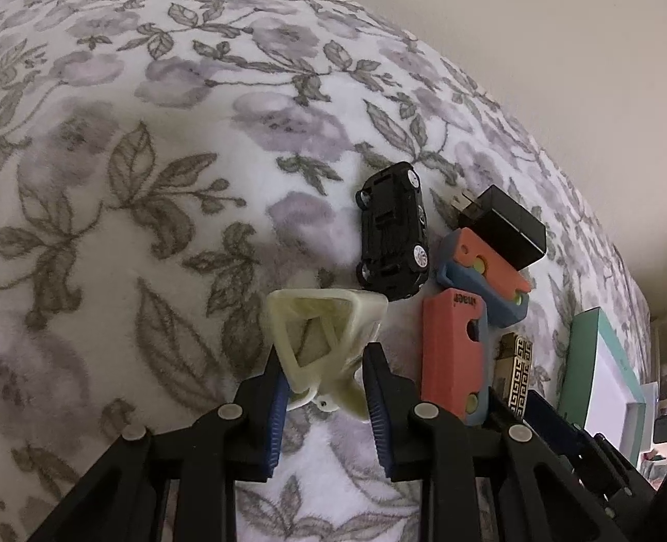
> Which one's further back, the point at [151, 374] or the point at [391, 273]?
The point at [391, 273].
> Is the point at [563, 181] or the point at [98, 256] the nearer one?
The point at [98, 256].
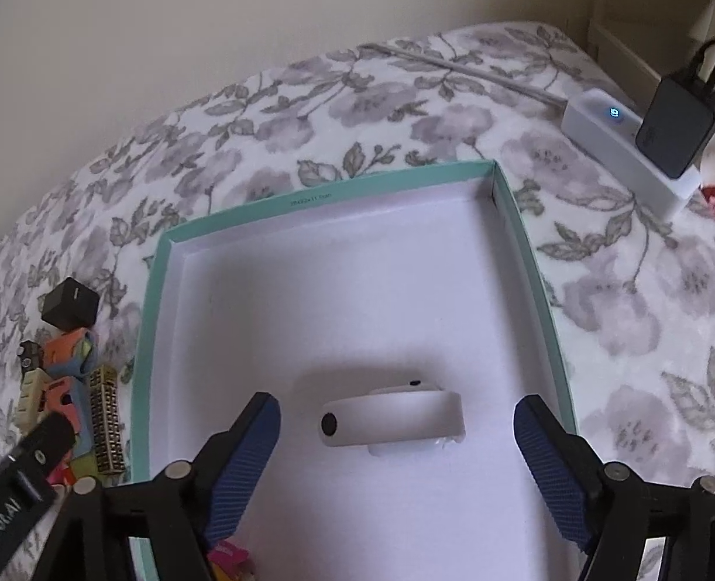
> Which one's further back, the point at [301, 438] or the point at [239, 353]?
The point at [239, 353].
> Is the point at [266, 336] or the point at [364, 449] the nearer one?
The point at [364, 449].
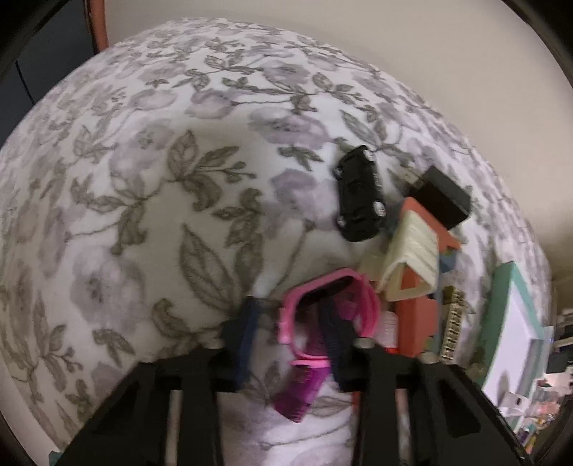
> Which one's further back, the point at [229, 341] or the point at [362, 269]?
The point at [362, 269].
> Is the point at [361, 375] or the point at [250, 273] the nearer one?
The point at [361, 375].
